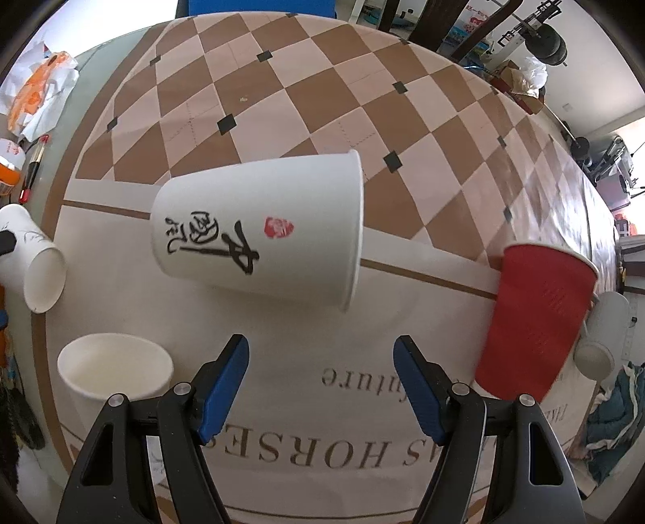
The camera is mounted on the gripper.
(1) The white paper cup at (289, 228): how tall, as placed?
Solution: approx. 2.8 inches
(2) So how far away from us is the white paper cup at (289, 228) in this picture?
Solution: approx. 3.2 inches
